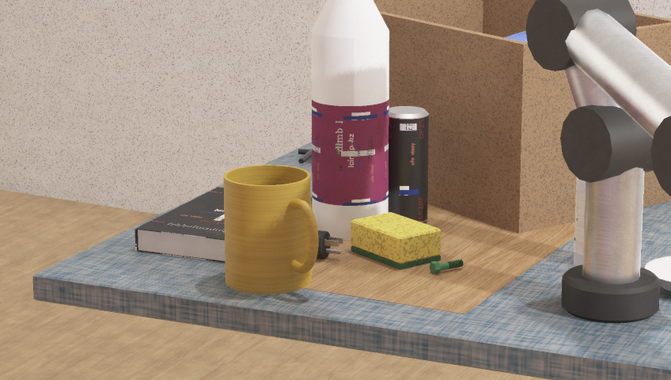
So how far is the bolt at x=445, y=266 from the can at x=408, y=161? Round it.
roughly 0.2 metres
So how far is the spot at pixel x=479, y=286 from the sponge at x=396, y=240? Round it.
roughly 0.1 metres
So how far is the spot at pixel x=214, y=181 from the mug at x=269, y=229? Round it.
roughly 3.3 metres
